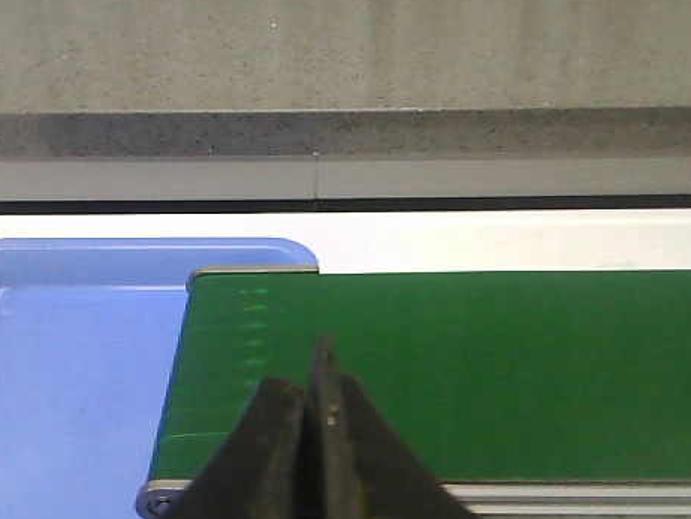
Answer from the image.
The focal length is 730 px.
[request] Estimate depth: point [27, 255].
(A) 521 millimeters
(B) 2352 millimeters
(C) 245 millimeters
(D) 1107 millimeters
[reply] (A) 521 millimeters
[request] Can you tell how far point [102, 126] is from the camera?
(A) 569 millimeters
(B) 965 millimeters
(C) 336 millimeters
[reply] (A) 569 millimeters
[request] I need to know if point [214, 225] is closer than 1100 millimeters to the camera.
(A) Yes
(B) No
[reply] (A) Yes
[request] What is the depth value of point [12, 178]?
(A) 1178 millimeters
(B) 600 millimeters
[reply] (B) 600 millimeters
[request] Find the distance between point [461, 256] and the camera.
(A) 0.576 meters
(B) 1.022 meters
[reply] (A) 0.576 meters
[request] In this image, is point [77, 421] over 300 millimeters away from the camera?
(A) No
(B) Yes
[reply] (B) Yes
